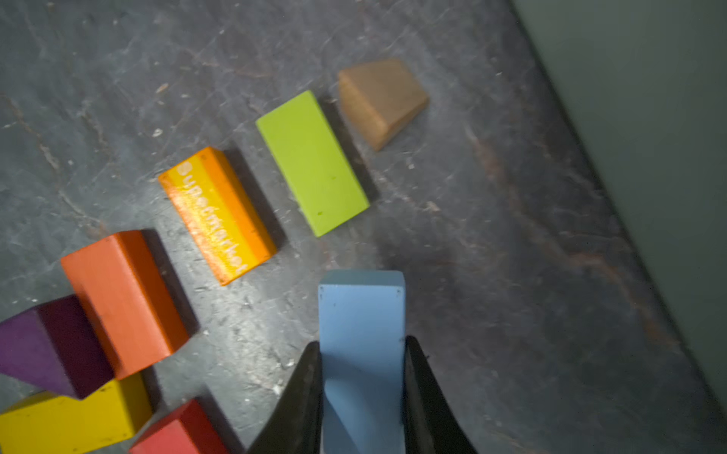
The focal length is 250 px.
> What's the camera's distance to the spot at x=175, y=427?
12.1 cm
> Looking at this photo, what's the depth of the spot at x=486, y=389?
14.6 cm
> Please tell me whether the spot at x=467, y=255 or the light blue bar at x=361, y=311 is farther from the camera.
the spot at x=467, y=255
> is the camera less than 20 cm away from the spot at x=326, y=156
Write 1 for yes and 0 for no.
1
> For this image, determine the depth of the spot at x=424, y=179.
13.9 cm
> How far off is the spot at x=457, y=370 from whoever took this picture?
14.4 cm
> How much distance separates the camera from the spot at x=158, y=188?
13.2 cm
